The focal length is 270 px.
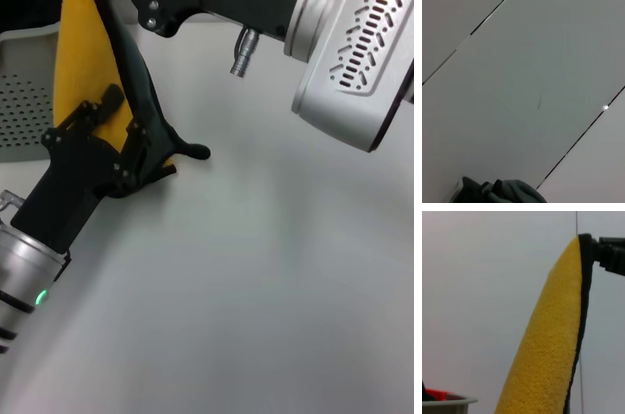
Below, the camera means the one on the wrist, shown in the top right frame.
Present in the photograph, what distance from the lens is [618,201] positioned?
1.899 ft

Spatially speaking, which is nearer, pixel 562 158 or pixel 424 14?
pixel 424 14

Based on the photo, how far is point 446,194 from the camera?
2.218 feet

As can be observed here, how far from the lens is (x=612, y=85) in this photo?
0.734 meters

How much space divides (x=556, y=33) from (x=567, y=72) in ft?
0.339

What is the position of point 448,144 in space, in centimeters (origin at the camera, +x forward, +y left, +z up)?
(66.0, 18.0, -10.5)

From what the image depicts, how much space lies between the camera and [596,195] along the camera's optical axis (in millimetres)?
601

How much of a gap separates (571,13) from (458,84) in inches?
13.06

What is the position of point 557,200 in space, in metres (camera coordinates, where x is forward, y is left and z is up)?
(0.669, -0.084, -0.247)

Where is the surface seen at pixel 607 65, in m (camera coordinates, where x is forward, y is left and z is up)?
(0.721, -0.229, 0.099)

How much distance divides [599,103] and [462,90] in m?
0.365

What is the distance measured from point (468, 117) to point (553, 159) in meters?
0.256

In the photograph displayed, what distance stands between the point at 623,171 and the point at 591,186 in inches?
3.22

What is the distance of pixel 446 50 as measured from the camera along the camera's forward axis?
0.622 meters

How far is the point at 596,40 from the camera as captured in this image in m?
0.703

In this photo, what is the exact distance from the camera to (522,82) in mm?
677

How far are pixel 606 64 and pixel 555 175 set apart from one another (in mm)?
331

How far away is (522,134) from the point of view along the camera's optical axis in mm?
698

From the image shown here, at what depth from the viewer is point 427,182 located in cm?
66.1

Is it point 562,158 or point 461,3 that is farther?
point 562,158
